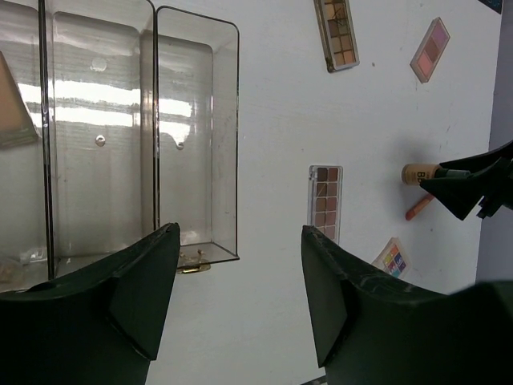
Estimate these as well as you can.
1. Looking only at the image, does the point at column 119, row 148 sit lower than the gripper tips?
No.
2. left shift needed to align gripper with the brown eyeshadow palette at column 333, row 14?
no
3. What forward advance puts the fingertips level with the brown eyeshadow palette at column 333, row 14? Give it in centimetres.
37.2 cm along the approach axis.
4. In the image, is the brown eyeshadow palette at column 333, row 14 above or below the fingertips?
The brown eyeshadow palette at column 333, row 14 appears above the fingertips in the image.
